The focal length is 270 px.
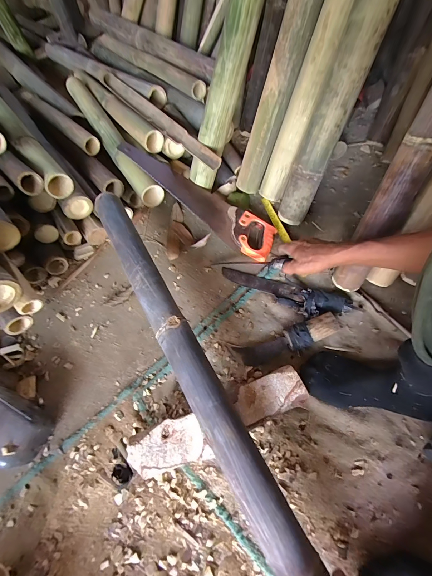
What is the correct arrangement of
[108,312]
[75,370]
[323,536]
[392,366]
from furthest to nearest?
[108,312] → [75,370] → [392,366] → [323,536]

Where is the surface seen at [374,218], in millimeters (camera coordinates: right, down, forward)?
(309, -136, 523)

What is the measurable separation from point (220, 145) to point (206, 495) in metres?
0.761

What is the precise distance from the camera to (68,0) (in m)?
1.283

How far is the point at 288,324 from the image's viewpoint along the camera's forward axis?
606mm

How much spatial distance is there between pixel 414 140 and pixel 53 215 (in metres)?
0.802

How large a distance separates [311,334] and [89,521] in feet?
1.727

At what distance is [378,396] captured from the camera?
1.527 feet

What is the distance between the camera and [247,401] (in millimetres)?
498

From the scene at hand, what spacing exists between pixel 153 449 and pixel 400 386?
0.424 metres

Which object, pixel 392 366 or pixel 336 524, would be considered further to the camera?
pixel 392 366

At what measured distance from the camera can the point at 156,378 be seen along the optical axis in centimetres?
57.2

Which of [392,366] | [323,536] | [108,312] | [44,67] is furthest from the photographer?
[44,67]

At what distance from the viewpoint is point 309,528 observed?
0.437 meters

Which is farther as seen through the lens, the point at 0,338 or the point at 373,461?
the point at 0,338

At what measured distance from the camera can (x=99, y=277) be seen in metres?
0.720

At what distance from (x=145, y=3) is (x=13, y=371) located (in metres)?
1.564

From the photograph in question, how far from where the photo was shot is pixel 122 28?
111.1cm

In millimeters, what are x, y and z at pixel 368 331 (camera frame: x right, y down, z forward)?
(333, 95, 588)

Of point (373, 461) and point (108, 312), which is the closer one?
point (373, 461)

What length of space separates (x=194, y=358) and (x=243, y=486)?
19.4 centimetres

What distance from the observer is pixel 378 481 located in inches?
18.04

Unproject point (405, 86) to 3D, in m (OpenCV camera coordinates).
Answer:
(0.533, -0.565, 0.756)
